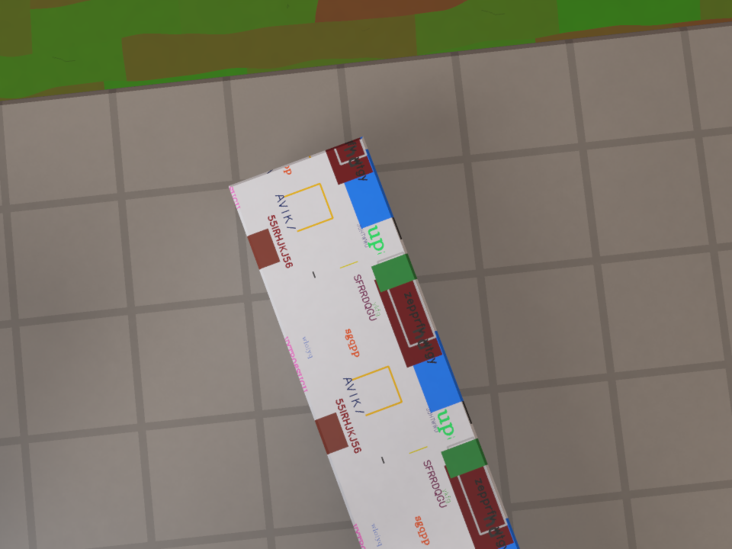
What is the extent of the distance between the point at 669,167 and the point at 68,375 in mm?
202

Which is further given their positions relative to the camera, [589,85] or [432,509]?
[589,85]

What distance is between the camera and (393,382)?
55.3 cm

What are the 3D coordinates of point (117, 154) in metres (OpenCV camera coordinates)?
(-0.080, -0.039, 0.603)

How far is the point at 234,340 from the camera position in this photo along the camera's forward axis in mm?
593

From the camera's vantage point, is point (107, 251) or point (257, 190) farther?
point (107, 251)

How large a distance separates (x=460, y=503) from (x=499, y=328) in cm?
6.8

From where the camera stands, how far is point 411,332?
21.84 inches

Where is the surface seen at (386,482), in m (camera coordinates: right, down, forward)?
(0.006, 0.061, 0.549)

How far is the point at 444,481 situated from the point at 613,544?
67 mm

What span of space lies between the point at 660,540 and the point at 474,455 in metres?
0.074

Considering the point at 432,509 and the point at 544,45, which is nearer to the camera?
the point at 432,509

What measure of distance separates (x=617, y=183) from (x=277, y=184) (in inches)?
4.41

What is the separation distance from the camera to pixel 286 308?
21.92 inches

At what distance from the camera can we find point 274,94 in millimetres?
604

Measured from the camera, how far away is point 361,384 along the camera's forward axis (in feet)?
1.814

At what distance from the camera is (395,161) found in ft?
1.969

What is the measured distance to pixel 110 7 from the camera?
5.033ft

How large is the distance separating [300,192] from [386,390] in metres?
0.065

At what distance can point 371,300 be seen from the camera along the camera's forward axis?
556mm

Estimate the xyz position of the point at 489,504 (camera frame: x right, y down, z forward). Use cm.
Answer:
(3.6, 6.7, 54.7)
